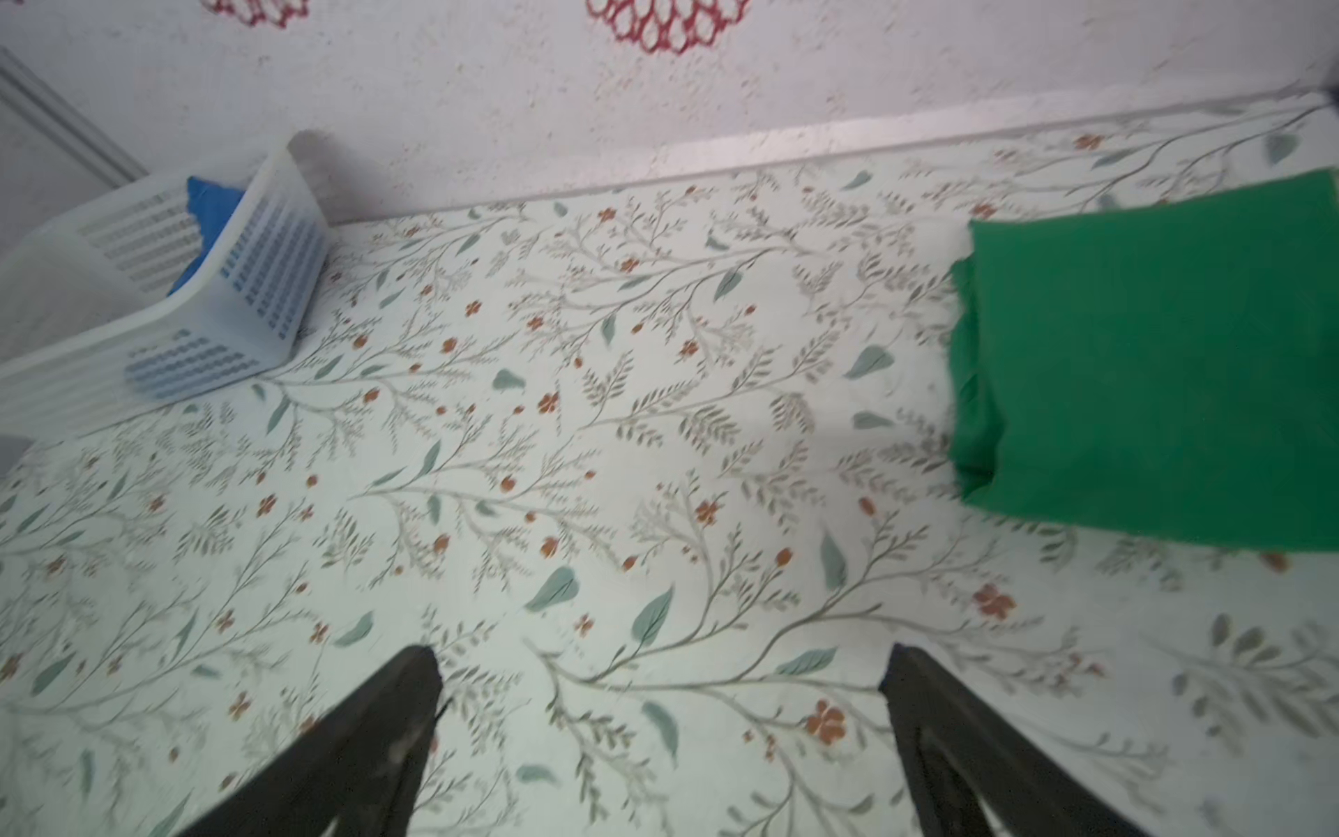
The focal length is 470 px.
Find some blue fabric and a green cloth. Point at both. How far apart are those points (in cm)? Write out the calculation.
Blue fabric: at (211, 201), depth ~ 48.5 cm
Green cloth: at (1146, 347), depth ~ 20.6 cm
Difference across the image ~ 70.7 cm
Depth difference = 48.5 - 20.6 = 27.9 cm
Distance = sqrt(difference across the image**2 + depth difference**2) = sqrt(70.7**2 + 27.9**2) = 76.0 cm
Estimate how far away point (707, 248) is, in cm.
37.7
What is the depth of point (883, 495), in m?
0.246
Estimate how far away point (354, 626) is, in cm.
28.6
